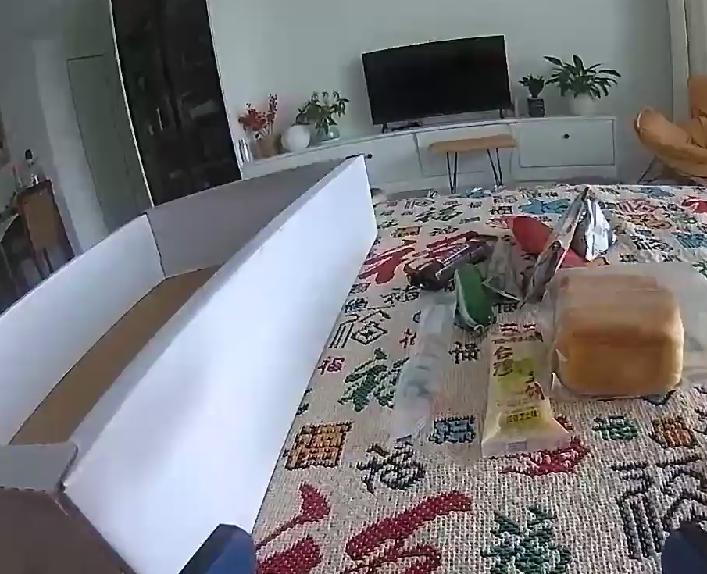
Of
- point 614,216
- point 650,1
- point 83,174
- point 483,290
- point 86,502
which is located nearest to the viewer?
point 86,502

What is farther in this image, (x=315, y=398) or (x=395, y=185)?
(x=395, y=185)

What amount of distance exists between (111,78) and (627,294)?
3922mm

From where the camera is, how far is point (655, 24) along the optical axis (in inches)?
89.61

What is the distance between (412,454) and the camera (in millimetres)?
230

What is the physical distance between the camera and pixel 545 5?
245.0cm

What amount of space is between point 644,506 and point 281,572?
16.3 centimetres

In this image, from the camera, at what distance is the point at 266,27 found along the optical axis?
9.501 ft

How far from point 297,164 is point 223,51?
99.2 cm

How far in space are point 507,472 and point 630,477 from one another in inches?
2.32

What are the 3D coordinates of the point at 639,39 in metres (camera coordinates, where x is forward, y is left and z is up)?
(2.348, -1.621, 1.670)

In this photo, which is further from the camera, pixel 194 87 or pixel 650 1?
pixel 194 87

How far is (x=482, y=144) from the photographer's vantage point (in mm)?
2559

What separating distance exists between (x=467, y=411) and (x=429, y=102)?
2913 mm

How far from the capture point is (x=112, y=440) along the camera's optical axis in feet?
0.45

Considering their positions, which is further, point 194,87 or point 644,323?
point 194,87

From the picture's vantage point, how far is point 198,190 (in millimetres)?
3326

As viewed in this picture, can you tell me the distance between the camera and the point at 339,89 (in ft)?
9.75

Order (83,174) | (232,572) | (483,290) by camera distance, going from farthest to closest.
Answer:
(83,174) → (483,290) → (232,572)

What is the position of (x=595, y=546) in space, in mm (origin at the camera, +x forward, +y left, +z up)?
(152, -94, -101)

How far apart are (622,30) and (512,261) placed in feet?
9.61

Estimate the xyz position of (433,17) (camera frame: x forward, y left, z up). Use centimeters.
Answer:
(266.5, -39.0, 171.5)

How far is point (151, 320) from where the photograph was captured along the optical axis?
50.0cm
